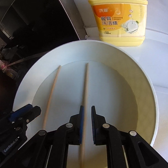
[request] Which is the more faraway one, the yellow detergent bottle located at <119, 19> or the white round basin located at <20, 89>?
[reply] the white round basin
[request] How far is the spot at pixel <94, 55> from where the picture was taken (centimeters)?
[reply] 18.6 cm
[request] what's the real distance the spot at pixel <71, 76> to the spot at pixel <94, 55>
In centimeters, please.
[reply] 7.2 cm
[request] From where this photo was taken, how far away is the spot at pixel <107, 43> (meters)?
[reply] 0.142 m
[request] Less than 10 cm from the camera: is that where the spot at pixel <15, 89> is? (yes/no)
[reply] no
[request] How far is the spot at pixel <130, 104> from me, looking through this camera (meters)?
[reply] 0.137 m
